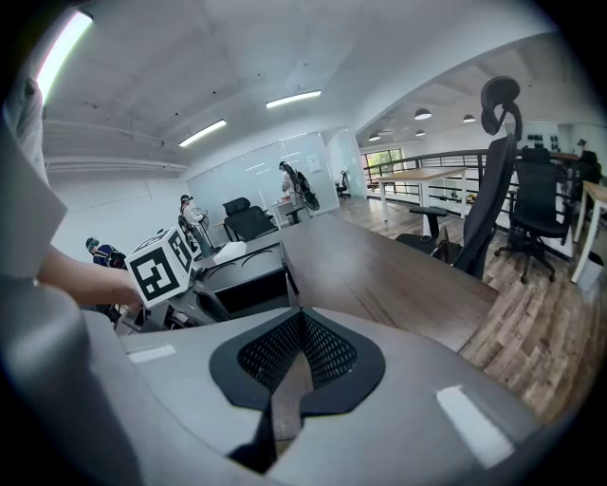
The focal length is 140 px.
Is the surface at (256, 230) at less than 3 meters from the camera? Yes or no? Yes
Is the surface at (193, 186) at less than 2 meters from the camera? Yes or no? No
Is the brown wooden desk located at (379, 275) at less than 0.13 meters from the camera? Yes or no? No
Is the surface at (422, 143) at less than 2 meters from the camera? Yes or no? No
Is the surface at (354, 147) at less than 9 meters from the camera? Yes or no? Yes
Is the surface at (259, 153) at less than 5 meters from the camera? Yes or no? Yes
